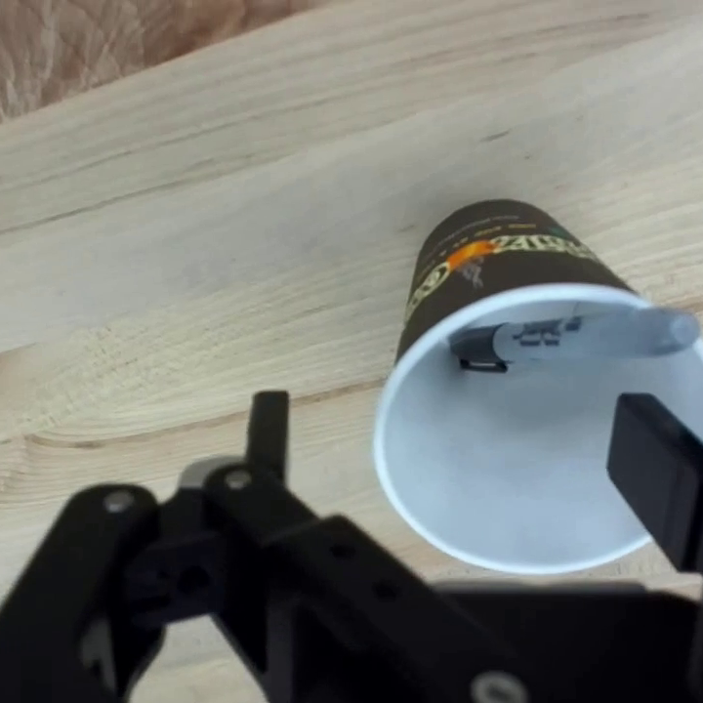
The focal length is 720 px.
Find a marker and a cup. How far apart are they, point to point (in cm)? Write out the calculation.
Marker: pixel (640, 333), depth ≈ 15.7 cm
Cup: pixel (488, 437), depth ≈ 24.3 cm
Gap across the image ≈ 3.6 cm
Depth gap = 24.3 - 15.7 = 8.6 cm
Total distance = sqrt(gap across the image^2 + depth gap^2) = sqrt(3.6^2 + 8.6^2) = 9.3 cm
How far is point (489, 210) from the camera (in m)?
0.247
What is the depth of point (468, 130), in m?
0.250
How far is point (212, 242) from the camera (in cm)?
27.8
